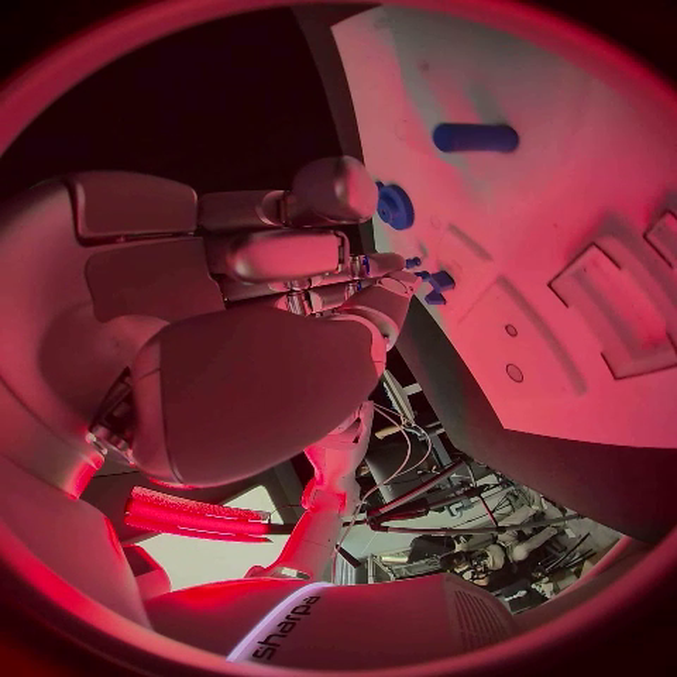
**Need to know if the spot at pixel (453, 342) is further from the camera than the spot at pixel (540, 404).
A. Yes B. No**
A

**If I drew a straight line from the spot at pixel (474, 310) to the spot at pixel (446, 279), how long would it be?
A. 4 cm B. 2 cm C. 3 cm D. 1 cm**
A

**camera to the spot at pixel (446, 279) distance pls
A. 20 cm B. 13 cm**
A

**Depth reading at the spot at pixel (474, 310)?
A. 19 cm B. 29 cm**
A

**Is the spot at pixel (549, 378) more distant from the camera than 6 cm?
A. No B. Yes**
B

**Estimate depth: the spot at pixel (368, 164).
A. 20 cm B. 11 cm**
A

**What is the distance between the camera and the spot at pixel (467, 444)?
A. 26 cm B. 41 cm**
B

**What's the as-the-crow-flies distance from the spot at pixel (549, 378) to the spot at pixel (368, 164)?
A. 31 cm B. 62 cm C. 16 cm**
A

